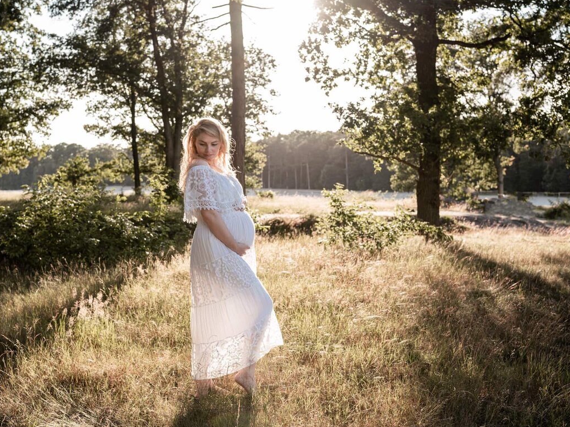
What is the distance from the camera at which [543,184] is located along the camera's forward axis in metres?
64.0

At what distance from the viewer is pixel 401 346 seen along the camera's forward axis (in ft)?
15.2

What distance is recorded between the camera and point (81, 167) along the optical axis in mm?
28820

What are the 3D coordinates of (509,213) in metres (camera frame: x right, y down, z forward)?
(13.51, 0.02, 28.66)

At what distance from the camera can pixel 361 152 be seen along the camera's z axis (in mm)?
14853

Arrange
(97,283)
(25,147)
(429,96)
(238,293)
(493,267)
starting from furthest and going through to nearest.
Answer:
(25,147), (429,96), (493,267), (97,283), (238,293)

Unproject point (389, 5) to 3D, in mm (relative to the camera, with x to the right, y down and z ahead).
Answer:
(2485, -4974, 11262)

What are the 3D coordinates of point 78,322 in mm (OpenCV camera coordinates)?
(-2192, 1158, 4865)

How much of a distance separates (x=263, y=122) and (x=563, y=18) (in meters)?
13.8

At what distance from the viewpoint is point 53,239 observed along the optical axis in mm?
9153

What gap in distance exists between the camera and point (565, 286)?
757cm

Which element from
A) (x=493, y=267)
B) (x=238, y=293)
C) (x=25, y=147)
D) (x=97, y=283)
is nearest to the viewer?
(x=238, y=293)

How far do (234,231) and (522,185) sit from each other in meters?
71.5

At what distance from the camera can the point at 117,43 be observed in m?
18.8

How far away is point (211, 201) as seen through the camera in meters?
3.45

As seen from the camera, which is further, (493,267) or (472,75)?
(472,75)

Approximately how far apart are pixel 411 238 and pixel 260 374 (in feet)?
23.5

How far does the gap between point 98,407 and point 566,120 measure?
12.8 meters

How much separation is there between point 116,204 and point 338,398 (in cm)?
832

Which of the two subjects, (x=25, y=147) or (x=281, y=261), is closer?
(x=281, y=261)

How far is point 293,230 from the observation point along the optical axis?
15.5 meters

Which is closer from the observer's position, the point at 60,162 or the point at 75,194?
the point at 75,194

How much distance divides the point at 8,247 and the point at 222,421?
7762 mm
